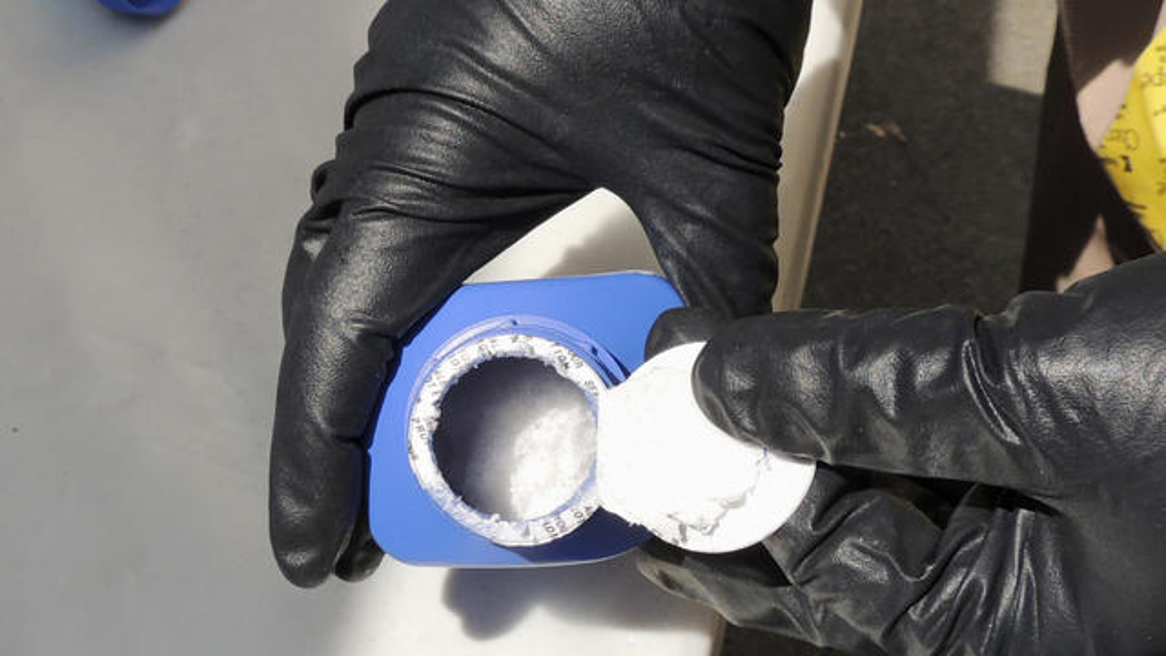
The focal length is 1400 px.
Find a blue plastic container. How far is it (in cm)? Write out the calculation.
Location: (467, 321)
Endpoints: (398, 558), (613, 274)
Size in the image = sqrt((613 - 398)**2 + (558 - 274)**2) = 356 px
True size ~ 8.4 cm
Distance from the camera = focal length * true size / size in the image = 1400 * 8.4 / 356 = 33.0 cm
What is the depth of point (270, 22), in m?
0.412
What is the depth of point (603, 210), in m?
0.391
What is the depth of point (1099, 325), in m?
0.282
